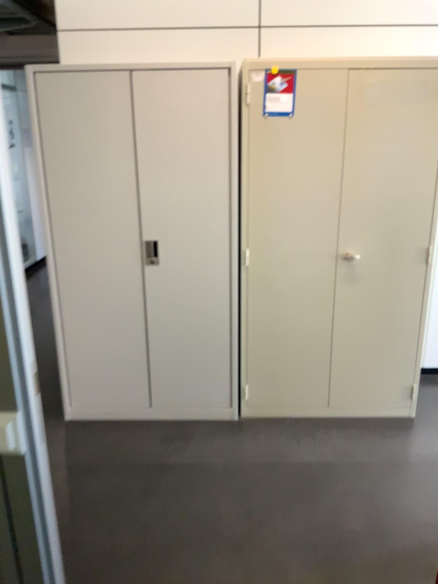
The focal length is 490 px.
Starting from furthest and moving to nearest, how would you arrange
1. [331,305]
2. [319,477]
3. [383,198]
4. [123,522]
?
[331,305]
[383,198]
[319,477]
[123,522]

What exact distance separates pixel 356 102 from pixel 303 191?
48 centimetres

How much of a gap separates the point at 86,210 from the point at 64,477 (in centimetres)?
131

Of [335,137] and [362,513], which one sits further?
[335,137]

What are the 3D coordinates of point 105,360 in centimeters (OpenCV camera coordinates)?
(-64, 42, 278)

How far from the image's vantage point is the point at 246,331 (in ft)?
8.94

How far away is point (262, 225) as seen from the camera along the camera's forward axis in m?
2.55

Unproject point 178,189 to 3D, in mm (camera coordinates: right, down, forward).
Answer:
(-202, -485, 2477)

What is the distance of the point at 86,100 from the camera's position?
237cm

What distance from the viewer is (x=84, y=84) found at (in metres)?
2.34

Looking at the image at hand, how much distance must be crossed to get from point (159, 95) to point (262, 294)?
3.71 ft

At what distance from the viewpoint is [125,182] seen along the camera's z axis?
2.48 metres

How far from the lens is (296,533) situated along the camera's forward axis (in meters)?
1.99

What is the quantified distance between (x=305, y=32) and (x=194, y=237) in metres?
1.34

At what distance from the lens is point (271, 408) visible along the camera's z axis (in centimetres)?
285

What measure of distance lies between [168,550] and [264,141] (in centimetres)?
186

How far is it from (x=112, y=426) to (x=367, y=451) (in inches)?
54.3

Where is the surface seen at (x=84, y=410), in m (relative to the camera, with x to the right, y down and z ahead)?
(-0.78, 0.73, 2.87)

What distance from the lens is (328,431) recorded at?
2705 millimetres

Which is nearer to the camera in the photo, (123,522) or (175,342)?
(123,522)

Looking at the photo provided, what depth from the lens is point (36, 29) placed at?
334 cm

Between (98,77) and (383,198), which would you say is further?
(383,198)

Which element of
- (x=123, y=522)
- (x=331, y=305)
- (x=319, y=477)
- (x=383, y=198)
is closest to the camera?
(x=123, y=522)
